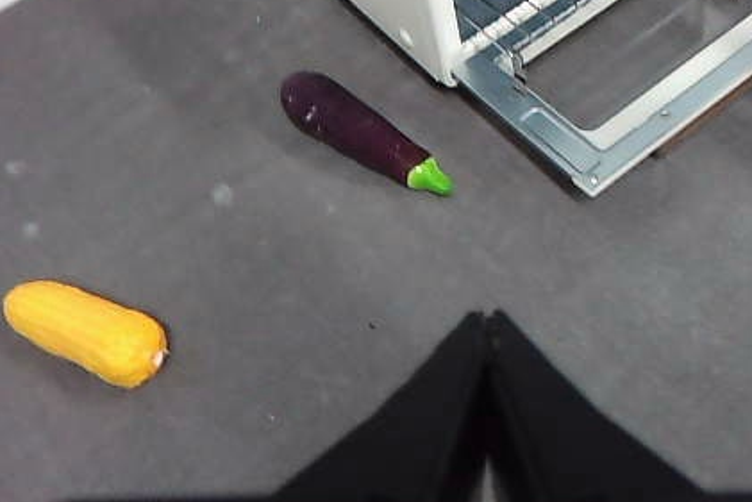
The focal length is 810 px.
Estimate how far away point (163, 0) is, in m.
0.768
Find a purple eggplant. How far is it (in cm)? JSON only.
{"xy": [322, 109], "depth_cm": 62.4}
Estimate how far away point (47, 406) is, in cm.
54.7
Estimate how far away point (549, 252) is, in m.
0.576
